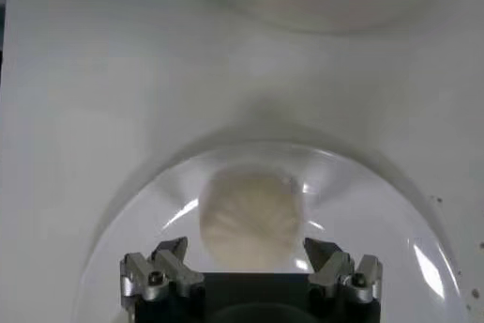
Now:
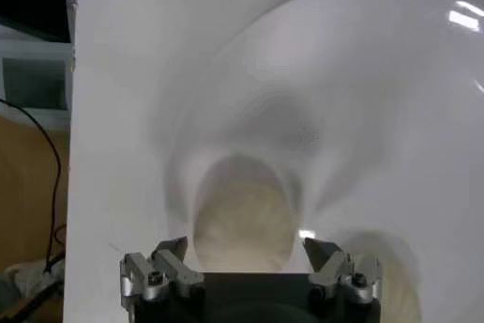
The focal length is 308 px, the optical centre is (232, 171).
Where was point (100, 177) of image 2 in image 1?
[16, 320]
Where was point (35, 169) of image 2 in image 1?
out of view
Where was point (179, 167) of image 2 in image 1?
[88, 315]
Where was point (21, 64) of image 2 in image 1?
out of view
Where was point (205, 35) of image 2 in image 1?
[116, 181]
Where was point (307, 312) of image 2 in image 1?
on the gripper
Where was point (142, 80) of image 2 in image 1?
[57, 224]
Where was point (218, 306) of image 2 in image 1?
on the gripper
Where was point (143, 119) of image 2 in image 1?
[58, 261]
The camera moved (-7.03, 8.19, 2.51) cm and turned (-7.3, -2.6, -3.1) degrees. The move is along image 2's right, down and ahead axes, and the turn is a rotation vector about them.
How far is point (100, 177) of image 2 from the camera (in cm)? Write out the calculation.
In image 1: (16, 320)
Lens distortion: small
Without the rotation = (16, 320) rotated by (7.3, 2.6, 3.1) degrees = (40, 260)
Disparity in y = 260 - 177 = 83 px
Pixels from centre = 260 - 171 = 89 px
Depth = (focal length * move down - pixels from centre * move ahead) / disparity = (308 * 8.19 - 89 * 2.51) / 83 = (2522.52 - 223.39) / 83 = 2299.13 / 83 = 27.7 cm
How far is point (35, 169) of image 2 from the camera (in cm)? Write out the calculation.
In image 1: out of view, so can't triangulate
Depth: about 101.3 cm
